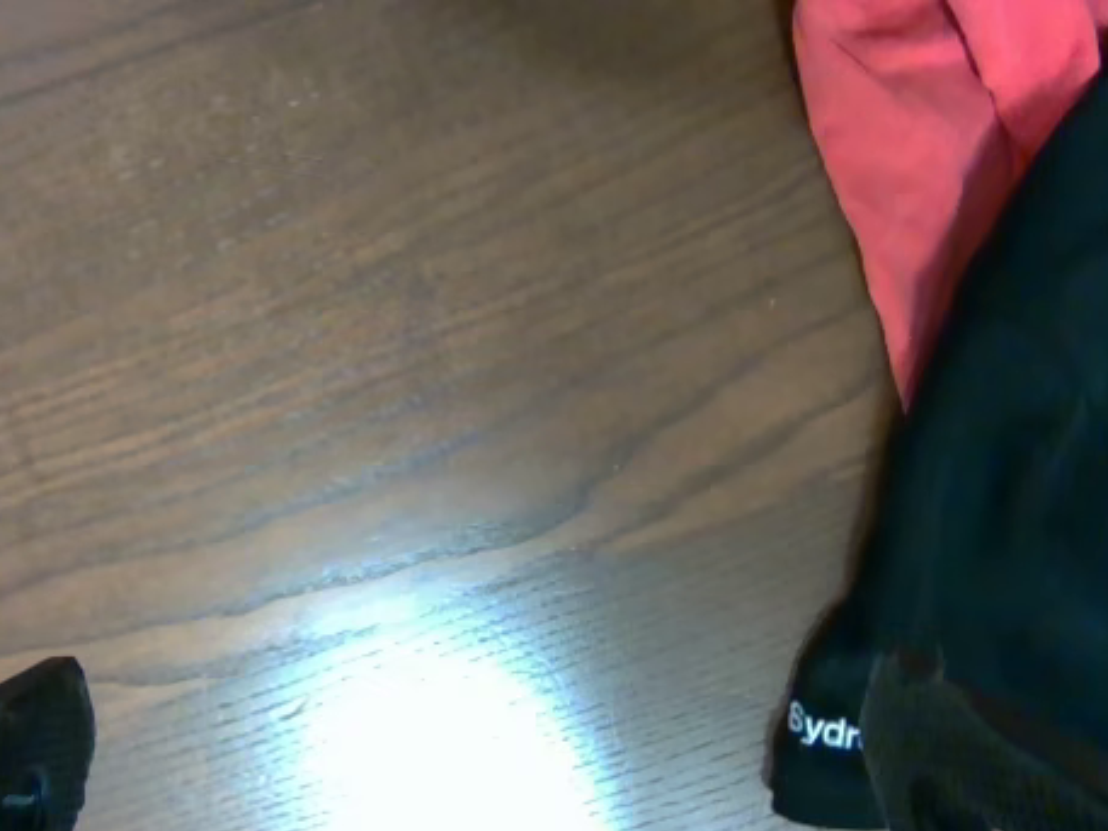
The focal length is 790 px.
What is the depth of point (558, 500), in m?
0.254
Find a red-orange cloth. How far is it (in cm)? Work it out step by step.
Pixel: (944, 81)
Opposite edges: (798, 67), (1007, 191)
Span in the image = √((1007 − 798)² + (191 − 67)²) = 243 px
Real span ≈ 7.1 cm
Depth = focal length × real span / span in the image = 790 × 7.1 / 243 = 23.1 cm
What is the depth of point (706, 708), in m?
0.263
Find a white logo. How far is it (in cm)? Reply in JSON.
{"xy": [835, 730], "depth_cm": 25.0}
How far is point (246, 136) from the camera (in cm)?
24.1
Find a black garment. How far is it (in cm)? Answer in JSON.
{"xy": [1036, 560], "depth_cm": 23.3}
